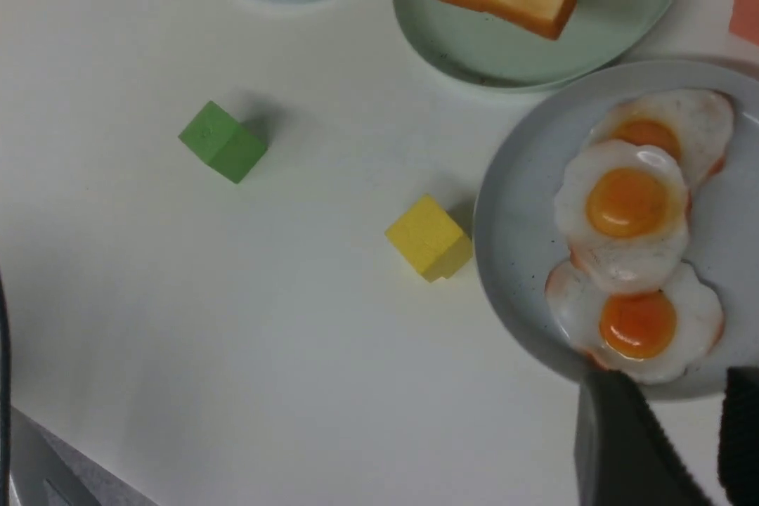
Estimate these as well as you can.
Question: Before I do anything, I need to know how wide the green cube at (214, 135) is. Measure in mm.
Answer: Approx. 34 millimeters.

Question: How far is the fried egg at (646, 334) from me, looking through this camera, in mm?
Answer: Approx. 325 millimeters.

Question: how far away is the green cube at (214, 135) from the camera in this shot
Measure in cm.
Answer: Approx. 42.0 centimeters.

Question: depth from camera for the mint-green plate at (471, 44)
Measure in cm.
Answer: Approx. 41.6 centimeters.

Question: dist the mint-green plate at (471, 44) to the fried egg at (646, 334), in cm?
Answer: Approx. 21.7 centimeters.

